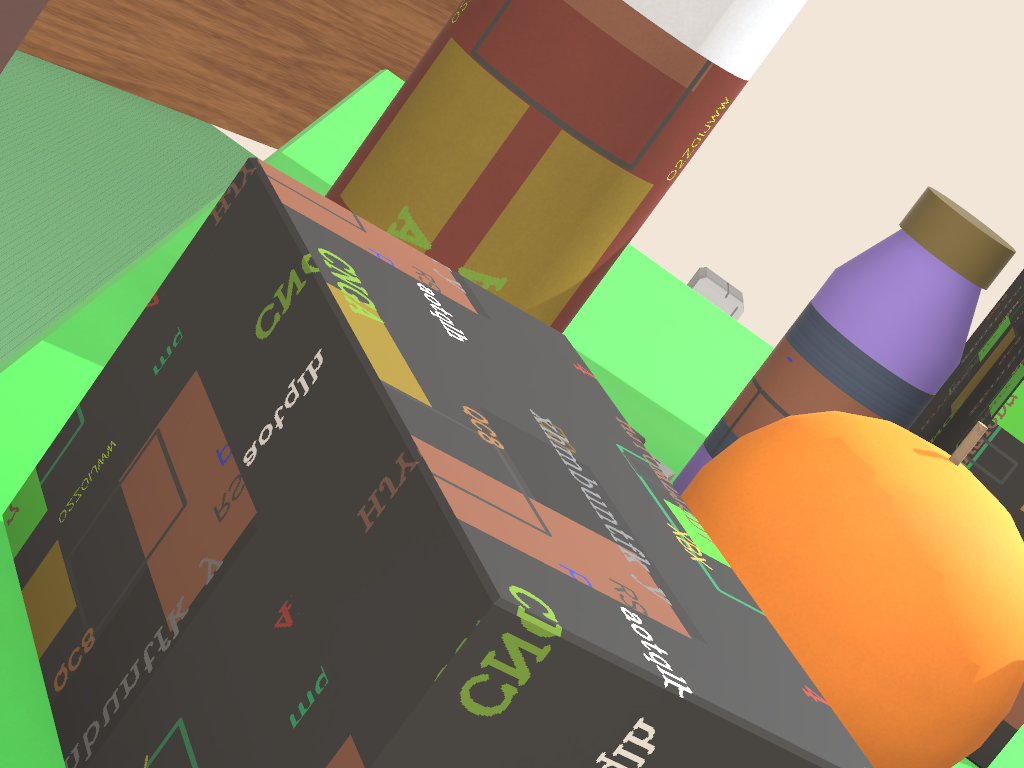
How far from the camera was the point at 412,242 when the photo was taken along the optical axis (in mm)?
534

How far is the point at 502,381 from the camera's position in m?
0.370

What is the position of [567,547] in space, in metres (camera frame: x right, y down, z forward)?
(0.007, 0.020, 0.318)

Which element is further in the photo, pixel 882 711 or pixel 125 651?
pixel 882 711

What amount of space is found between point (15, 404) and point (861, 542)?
0.170m

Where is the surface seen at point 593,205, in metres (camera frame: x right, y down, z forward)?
(0.017, -0.037, 0.534)

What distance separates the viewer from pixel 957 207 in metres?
0.703

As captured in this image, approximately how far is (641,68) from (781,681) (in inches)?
8.72

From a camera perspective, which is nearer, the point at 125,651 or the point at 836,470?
the point at 125,651

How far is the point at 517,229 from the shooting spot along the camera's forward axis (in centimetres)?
53.2

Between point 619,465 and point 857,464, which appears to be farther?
point 857,464

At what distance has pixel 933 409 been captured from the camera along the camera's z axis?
766 millimetres

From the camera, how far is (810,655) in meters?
0.511

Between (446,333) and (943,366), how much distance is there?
34.6 centimetres

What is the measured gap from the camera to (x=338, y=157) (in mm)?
819

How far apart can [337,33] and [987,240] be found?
15.001 ft

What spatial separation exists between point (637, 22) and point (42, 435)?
0.152m

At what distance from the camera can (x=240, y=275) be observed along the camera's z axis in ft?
1.238

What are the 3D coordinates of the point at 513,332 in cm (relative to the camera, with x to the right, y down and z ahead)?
(0.0, -0.8, 40.2)

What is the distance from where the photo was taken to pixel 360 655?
0.988 feet

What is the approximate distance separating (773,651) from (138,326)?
0.395 ft
